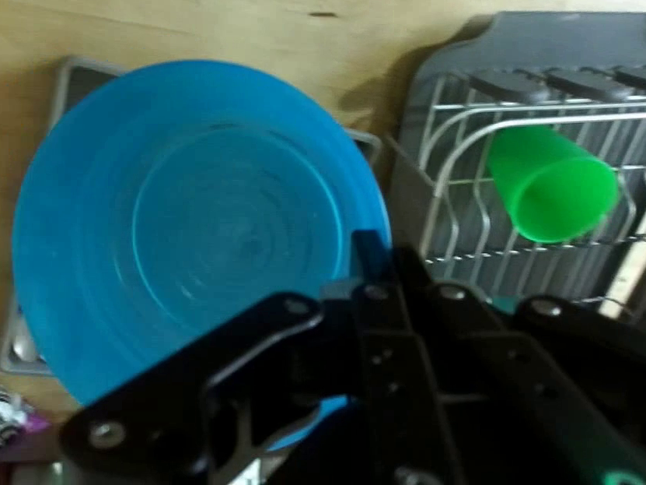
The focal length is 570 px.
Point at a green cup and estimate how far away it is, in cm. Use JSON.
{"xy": [568, 194], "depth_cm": 44.8}
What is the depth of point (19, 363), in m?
0.54
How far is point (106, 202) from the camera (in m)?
0.19
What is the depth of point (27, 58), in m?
0.41
